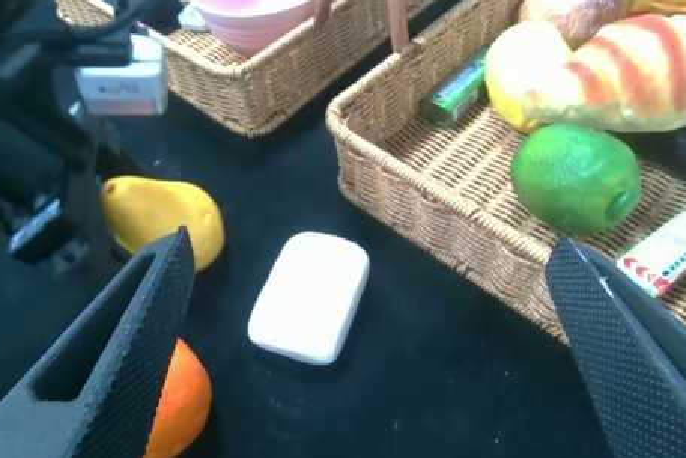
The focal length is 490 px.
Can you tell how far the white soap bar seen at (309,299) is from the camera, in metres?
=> 0.313 m
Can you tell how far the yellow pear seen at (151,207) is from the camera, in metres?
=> 0.309 m
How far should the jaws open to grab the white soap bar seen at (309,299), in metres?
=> 0.060 m
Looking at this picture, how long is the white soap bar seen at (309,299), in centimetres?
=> 8.6 cm
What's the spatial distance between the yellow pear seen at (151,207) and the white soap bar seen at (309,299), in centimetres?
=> 11.6 cm
